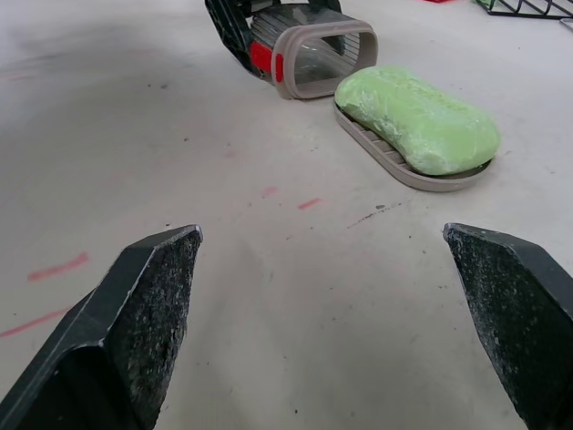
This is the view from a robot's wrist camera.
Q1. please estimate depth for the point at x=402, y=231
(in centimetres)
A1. 14.4 centimetres

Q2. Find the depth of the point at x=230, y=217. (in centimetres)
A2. 14.7 centimetres

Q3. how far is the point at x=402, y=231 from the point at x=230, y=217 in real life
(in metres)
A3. 0.070 metres

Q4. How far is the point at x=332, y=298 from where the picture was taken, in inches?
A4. 4.6 inches

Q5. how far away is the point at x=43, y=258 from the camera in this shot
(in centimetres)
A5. 13.0 centimetres

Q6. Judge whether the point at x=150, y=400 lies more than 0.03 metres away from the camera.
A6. Yes

